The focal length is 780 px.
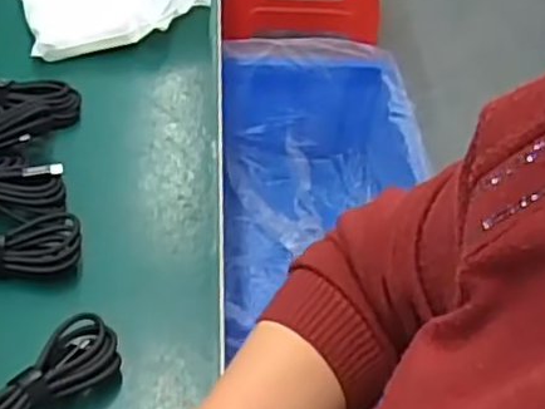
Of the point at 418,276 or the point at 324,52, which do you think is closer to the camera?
the point at 418,276

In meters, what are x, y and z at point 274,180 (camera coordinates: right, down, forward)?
(0.003, -0.052, 1.642)

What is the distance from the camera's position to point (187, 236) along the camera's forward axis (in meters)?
0.53

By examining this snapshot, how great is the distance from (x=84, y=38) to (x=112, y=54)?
0.03 meters

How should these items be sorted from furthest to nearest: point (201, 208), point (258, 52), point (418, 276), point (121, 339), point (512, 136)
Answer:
1. point (258, 52)
2. point (201, 208)
3. point (121, 339)
4. point (418, 276)
5. point (512, 136)

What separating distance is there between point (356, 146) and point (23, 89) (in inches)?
45.91

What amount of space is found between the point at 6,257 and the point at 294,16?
1.46 meters

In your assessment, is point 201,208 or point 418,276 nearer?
point 418,276

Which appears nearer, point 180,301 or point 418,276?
point 418,276

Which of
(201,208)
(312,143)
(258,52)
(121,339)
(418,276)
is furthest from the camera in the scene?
(312,143)

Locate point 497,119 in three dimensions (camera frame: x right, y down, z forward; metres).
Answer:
(0.078, -0.029, 0.276)

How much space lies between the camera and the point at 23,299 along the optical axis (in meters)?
0.49

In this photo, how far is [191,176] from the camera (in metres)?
0.57

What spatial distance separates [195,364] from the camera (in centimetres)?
46.5

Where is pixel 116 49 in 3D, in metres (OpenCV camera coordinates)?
(-0.133, -0.132, 0.654)

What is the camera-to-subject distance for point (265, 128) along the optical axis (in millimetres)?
1623

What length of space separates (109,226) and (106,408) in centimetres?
12.8

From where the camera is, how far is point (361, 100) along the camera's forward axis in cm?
163.3

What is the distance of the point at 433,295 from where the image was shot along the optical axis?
36.0 centimetres

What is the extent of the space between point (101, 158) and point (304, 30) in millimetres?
1391

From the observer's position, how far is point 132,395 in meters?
0.45

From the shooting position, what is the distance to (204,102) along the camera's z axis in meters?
0.64

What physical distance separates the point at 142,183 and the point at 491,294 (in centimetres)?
33.3
